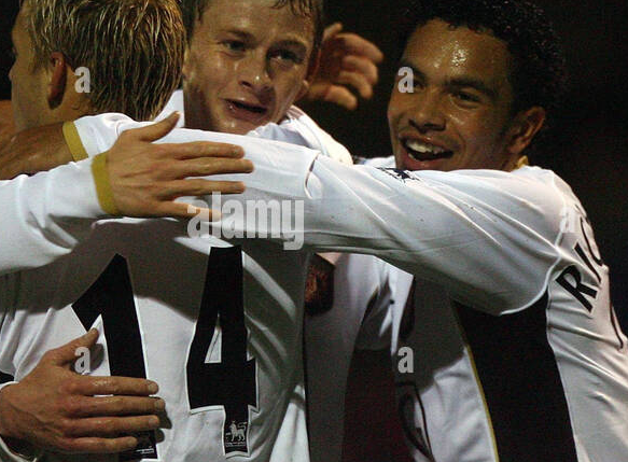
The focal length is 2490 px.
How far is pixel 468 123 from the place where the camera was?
5402 millimetres

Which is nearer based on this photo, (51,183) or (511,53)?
(51,183)

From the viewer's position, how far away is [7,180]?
14.5 feet

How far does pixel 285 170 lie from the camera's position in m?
4.46

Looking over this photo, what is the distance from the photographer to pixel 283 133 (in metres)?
5.63

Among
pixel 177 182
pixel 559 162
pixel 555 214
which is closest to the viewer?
pixel 177 182

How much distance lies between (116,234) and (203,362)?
281mm

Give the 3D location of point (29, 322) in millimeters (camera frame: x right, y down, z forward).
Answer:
(-521, 168, 4548)

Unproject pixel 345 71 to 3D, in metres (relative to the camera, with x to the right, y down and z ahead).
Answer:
(0.08, -0.42, 6.55)

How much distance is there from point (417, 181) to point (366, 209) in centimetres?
21

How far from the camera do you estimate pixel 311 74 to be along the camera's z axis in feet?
19.3

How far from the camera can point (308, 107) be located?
8.20 m

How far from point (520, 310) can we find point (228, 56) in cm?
101

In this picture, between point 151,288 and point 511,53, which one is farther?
point 511,53

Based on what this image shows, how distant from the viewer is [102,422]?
4.25 meters

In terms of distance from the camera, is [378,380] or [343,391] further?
[378,380]

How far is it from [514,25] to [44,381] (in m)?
1.62

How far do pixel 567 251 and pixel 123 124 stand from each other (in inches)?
40.6

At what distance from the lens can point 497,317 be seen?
5.05 metres

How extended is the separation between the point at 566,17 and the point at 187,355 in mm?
3687

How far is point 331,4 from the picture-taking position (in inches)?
305

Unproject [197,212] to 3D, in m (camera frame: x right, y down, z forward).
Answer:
(-0.20, -0.03, 4.25)

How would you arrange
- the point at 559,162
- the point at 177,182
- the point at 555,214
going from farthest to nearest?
the point at 559,162 → the point at 555,214 → the point at 177,182
